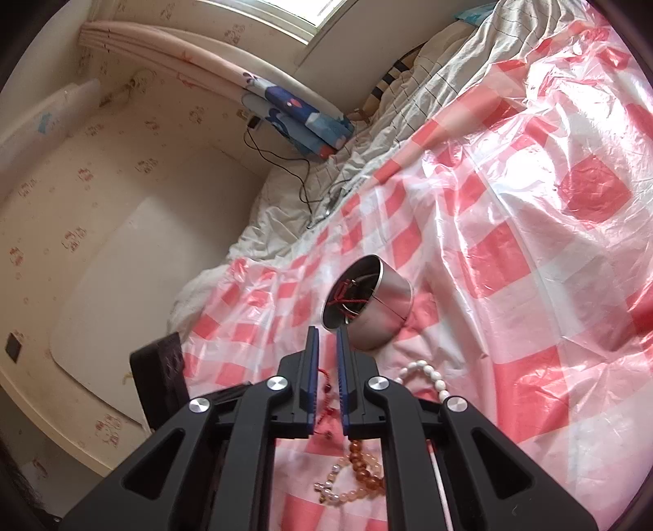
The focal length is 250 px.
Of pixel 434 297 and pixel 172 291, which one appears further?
pixel 172 291

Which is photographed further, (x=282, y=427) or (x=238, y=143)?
(x=238, y=143)

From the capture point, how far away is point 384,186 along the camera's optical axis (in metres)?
0.445

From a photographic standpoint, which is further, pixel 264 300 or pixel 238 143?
pixel 238 143

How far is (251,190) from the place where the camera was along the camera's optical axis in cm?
123.7

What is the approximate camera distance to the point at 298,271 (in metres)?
0.630

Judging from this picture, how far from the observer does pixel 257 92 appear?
74.0cm

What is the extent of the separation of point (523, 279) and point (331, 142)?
0.880m

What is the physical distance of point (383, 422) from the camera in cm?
6.3

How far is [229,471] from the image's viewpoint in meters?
0.040

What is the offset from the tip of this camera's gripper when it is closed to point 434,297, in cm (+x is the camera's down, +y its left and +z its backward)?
(-1.6, -9.5, -8.3)

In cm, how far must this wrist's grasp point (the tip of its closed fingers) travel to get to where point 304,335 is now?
28.2

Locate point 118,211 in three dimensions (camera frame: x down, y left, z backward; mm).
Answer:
(-272, 909, -783)

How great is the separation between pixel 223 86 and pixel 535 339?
1147 millimetres

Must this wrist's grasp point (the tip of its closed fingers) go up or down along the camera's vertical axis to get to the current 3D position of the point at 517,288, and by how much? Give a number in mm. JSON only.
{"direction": "up", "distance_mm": 26}

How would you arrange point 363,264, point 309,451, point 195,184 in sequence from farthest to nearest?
point 195,184, point 363,264, point 309,451

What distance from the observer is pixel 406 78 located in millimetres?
650

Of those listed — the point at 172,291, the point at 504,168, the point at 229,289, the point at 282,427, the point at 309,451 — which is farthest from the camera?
the point at 172,291

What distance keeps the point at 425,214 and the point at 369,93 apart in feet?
2.846

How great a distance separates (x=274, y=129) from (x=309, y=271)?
891mm

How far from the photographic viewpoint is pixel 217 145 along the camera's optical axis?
3.933 feet

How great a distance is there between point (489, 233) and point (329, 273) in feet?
0.962

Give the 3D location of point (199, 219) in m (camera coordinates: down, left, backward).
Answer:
(-0.247, 0.578, -1.013)

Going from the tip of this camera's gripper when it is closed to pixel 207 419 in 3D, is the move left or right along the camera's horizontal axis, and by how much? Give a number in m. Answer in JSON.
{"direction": "left", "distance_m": 0.035}

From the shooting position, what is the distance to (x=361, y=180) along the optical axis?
59.5 cm

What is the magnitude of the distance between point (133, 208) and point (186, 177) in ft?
1.068

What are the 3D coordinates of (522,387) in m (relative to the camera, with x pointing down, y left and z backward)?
(0.067, -0.115, -0.104)
